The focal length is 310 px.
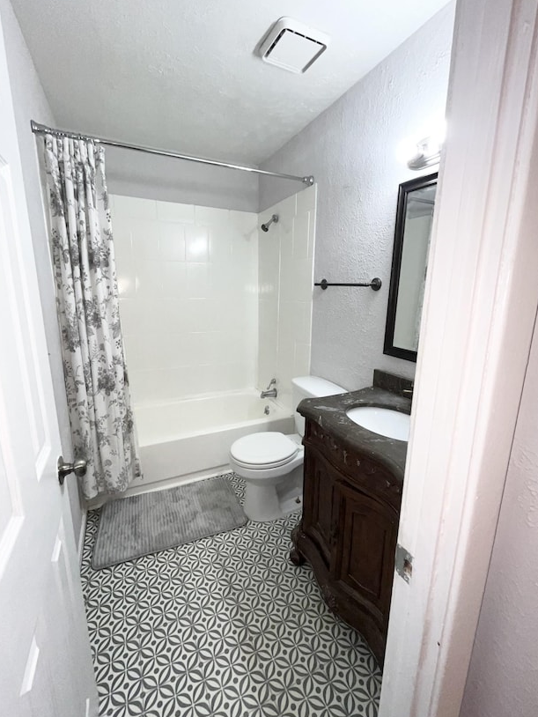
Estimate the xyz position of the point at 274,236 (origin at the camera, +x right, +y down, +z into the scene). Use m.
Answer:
(0.04, -1.00, 2.55)

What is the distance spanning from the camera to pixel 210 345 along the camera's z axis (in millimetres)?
2910

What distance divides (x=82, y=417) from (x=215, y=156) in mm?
2199

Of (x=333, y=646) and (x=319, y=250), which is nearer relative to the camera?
(x=333, y=646)

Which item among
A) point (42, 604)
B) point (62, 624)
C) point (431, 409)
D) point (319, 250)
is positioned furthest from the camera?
point (319, 250)

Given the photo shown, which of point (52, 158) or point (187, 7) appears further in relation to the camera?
point (52, 158)

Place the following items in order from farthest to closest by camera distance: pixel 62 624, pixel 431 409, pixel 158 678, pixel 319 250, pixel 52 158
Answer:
pixel 319 250, pixel 52 158, pixel 158 678, pixel 62 624, pixel 431 409

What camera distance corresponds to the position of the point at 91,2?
1159 mm

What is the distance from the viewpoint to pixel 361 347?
5.64 feet

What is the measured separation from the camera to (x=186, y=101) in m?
1.76

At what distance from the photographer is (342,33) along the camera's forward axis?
1.28 meters

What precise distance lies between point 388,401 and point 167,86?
197 centimetres

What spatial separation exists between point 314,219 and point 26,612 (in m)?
2.12

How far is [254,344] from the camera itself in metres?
3.07

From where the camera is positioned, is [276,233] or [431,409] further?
[276,233]

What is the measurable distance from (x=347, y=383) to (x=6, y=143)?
1.68 m

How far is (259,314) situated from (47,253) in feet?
5.76

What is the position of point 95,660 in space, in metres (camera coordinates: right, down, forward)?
(-0.67, 1.17, 1.23)

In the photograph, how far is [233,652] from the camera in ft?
4.12

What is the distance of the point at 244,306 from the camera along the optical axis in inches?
117

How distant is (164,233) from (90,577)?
7.68ft

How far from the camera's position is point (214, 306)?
2.85m

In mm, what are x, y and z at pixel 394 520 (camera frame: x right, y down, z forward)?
(389, 501, 975)
